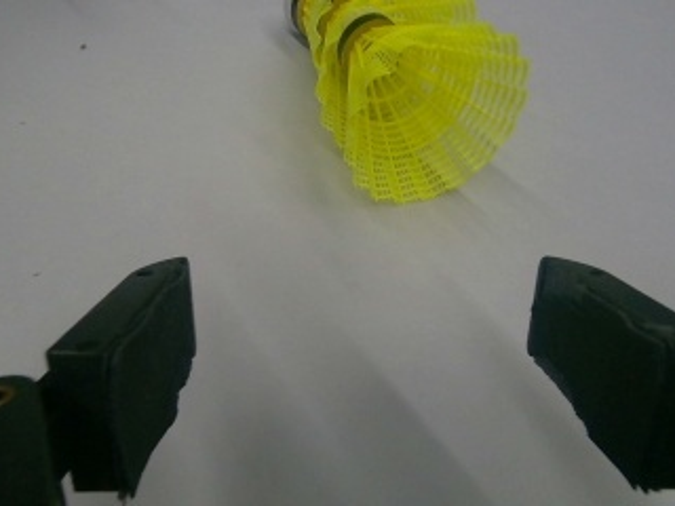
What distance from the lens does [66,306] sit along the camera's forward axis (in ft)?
0.419

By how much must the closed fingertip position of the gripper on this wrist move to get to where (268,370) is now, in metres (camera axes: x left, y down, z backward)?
(0.024, 0.024, -0.014)

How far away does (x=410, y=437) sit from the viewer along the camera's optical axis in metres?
0.121

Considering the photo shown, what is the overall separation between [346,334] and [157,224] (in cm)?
7.2

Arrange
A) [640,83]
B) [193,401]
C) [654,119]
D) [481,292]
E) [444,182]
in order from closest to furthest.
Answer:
[193,401] < [481,292] < [444,182] < [654,119] < [640,83]

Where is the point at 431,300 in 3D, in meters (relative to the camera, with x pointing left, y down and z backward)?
(-0.030, 0.015, -0.148)

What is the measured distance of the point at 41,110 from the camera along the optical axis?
0.570 feet

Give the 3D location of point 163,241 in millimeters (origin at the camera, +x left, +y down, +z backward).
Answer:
(56, -4, -146)

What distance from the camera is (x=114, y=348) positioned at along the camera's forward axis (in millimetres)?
61

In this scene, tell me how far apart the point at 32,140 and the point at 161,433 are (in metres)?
0.141

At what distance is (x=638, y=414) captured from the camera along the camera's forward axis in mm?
71

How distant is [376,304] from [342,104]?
77 mm

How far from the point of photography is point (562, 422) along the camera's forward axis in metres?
0.130

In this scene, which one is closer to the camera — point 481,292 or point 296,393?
point 296,393

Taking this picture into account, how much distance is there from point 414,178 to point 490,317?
0.060 meters

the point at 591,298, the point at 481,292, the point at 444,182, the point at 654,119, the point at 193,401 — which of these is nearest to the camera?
the point at 591,298

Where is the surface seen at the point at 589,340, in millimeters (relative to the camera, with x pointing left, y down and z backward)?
(-44, 15, -81)

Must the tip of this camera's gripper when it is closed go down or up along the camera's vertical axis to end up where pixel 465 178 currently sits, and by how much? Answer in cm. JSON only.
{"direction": "up", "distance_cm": 3.8}

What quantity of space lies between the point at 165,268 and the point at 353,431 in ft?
0.217

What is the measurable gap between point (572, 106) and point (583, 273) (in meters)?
0.176

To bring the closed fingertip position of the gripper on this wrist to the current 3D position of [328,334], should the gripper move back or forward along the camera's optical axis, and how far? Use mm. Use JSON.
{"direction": "forward", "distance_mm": 23}

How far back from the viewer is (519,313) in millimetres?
150

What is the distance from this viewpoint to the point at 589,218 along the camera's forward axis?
18.2 cm

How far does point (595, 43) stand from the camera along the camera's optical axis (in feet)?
0.900

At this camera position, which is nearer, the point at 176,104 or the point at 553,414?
the point at 553,414

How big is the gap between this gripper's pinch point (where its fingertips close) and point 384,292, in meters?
0.036

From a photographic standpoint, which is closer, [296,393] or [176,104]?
[296,393]
